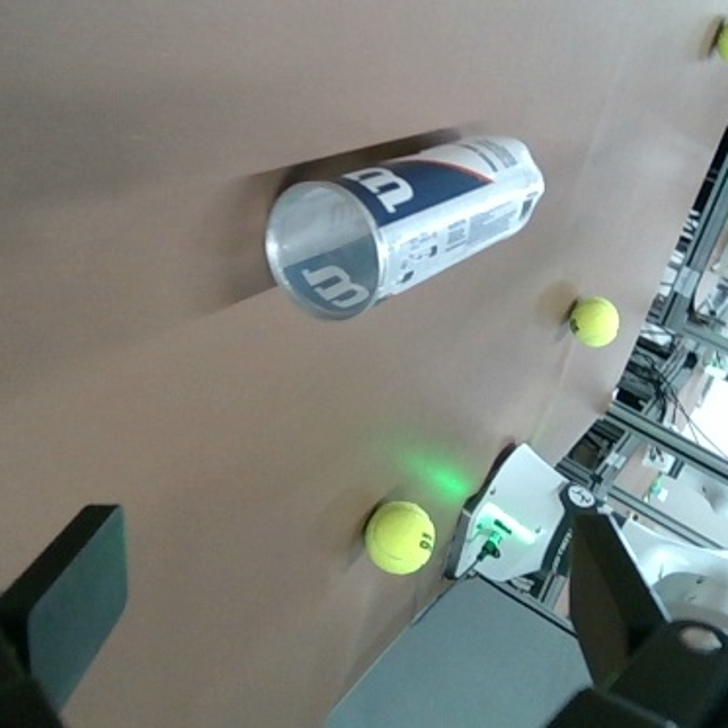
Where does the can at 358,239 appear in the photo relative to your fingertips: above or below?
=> above
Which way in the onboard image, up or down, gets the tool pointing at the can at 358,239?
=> up
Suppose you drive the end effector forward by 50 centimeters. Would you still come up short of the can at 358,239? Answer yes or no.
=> no
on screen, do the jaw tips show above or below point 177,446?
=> below
